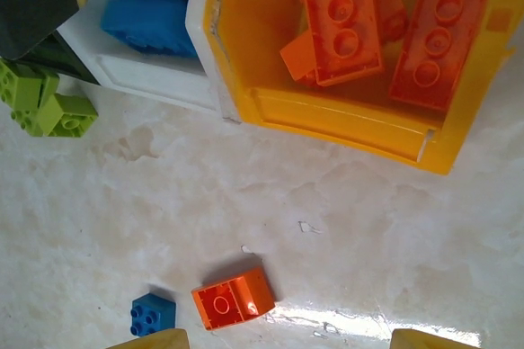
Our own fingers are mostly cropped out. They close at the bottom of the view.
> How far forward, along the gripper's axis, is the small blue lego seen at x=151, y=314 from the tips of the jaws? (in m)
0.155 metres
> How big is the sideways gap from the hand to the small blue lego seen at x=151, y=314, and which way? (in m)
0.112 metres left
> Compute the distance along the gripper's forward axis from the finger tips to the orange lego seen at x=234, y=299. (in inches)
5.0 inches
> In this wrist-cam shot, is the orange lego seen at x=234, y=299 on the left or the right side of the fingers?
left
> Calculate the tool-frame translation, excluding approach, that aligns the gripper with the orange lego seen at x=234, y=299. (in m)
0.037 metres left / 0.089 metres down
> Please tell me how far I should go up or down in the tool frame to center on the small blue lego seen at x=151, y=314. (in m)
0.128 metres down
